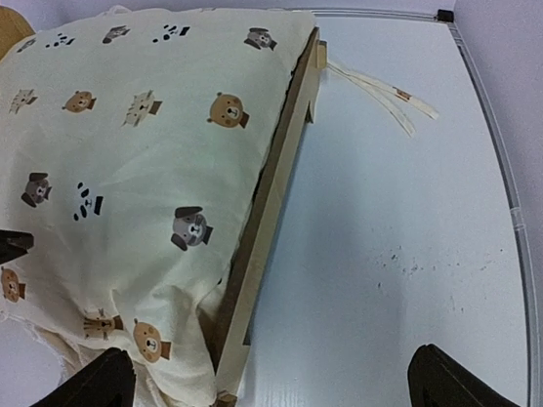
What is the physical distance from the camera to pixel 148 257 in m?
0.20

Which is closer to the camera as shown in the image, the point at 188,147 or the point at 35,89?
the point at 188,147

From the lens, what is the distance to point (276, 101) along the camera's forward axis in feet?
0.85

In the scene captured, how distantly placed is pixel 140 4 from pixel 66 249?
0.54 meters

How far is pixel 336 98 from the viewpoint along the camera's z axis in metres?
0.42

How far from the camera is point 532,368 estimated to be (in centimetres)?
25.7

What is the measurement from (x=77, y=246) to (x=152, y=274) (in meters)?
0.07

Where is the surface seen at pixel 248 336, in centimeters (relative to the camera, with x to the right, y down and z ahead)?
(-2.2, 12.9, 31.0)

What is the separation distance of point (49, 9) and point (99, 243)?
63.7 centimetres

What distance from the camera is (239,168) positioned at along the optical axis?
22.5 centimetres

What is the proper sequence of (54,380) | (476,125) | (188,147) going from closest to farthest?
1. (188,147)
2. (54,380)
3. (476,125)

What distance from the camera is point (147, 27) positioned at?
0.898 feet

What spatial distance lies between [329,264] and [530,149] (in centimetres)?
28.5

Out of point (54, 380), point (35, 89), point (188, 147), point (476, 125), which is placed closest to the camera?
point (188, 147)

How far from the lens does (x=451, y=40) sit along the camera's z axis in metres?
0.46

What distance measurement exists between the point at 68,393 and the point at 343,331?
0.28 meters

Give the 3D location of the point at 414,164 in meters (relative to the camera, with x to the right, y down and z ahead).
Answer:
(0.169, -0.046, 0.371)

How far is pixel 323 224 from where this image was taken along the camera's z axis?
35.3 centimetres

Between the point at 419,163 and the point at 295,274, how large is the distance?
7.74 inches

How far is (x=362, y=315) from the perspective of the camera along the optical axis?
0.31m

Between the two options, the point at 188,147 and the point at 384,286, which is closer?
the point at 188,147

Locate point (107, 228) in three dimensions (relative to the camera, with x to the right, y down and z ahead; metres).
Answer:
(-0.108, 0.017, 0.205)

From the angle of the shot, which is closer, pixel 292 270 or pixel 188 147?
pixel 188 147
